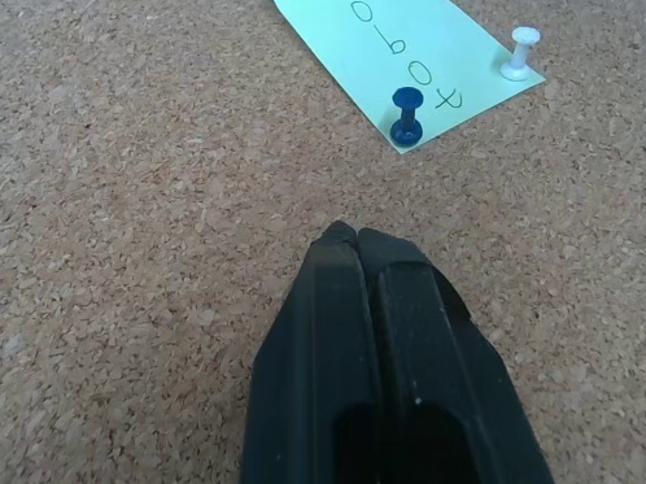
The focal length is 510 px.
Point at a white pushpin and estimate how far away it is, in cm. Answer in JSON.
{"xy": [522, 52], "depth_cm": 13.4}
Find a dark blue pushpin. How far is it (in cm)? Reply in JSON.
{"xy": [407, 117], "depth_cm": 12.0}
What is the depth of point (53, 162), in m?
0.12
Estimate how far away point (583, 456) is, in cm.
8.7
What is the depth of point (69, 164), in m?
0.12
